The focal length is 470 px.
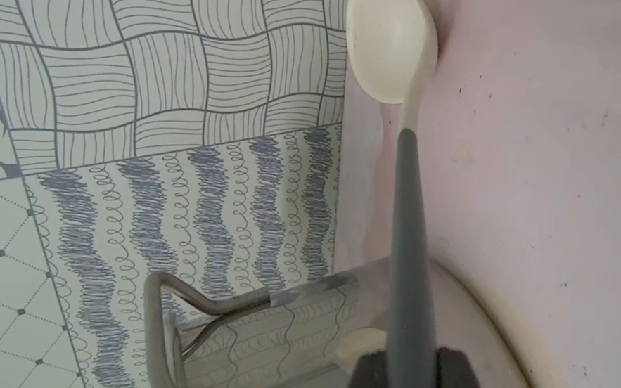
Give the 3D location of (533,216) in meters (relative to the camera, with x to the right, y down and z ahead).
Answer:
(0.112, 0.011, 0.225)

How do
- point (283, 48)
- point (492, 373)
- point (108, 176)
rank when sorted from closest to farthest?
1. point (492, 373)
2. point (283, 48)
3. point (108, 176)

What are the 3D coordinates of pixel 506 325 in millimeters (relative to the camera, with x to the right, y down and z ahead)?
(112, 69, 266)

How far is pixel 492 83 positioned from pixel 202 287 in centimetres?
43.3

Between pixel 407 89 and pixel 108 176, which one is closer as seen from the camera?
pixel 407 89

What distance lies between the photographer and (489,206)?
257mm

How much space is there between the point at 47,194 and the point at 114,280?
0.114 metres

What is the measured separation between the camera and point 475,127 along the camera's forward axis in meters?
0.255

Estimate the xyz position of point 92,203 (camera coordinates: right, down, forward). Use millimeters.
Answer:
(-188, 3, 480)

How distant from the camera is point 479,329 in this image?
10.45 inches

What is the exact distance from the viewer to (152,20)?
0.397 metres

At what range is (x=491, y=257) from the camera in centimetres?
26.5

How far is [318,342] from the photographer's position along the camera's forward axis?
269mm

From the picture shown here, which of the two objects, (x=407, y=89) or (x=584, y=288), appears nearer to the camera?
(x=584, y=288)

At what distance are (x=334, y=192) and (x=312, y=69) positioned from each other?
0.152 m

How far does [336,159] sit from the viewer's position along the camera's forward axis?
537 millimetres

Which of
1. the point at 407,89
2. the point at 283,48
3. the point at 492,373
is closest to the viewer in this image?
the point at 492,373

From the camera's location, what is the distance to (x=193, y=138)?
1.543 feet

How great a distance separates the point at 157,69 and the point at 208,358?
0.805 ft

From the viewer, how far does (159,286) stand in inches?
10.60

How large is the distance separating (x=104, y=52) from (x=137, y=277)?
23.0cm

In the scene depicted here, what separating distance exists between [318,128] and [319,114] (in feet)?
0.049

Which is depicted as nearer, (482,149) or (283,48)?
(482,149)
